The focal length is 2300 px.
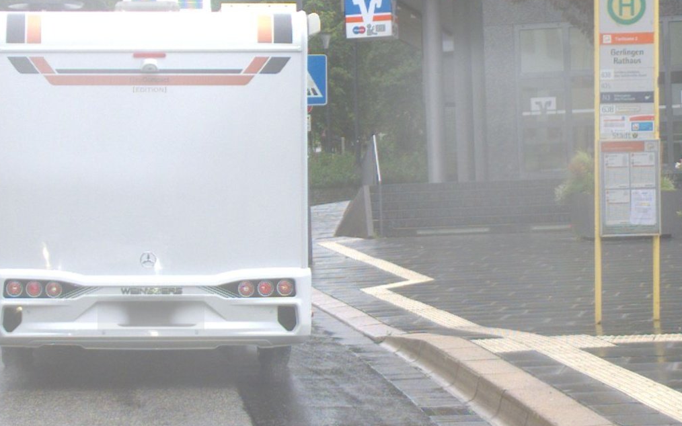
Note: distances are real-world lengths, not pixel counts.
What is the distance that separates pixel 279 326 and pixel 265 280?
0.34 m

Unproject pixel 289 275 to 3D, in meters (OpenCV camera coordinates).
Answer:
(-0.35, 0.43, 15.65)

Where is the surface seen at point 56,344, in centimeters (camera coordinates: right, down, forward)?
(-192, 88, 1548)

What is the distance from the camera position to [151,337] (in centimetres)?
1552

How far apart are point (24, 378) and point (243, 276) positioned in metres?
2.10

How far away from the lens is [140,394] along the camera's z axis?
15558mm

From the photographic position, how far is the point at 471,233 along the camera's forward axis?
40260mm

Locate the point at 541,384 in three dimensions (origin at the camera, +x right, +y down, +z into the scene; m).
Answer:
(1.27, 1.08, 14.65)

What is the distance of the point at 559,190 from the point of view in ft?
137

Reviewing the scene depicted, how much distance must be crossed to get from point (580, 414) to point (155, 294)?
3.76 meters

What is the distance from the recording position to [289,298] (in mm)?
15624

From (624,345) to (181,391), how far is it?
3308 millimetres

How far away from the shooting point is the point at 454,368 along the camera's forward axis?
17141mm

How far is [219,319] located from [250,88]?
1.58 meters

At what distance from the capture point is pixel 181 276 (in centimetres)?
1562

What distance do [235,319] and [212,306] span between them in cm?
17

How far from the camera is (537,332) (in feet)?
63.4

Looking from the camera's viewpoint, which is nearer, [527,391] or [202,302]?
[527,391]

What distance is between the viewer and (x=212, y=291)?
15.6 metres
